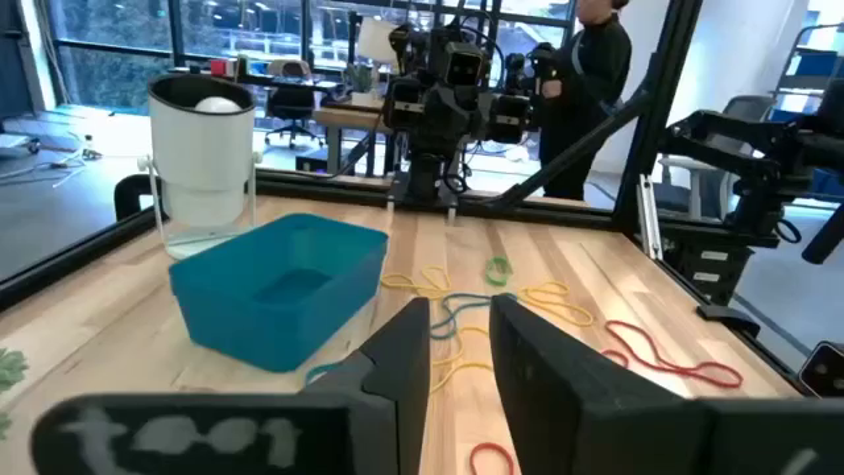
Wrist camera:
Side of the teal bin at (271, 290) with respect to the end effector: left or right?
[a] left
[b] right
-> [a]
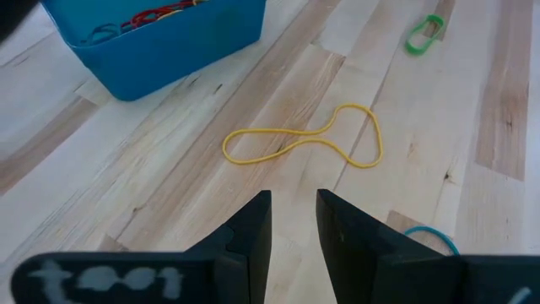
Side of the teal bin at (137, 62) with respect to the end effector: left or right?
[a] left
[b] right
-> [a]
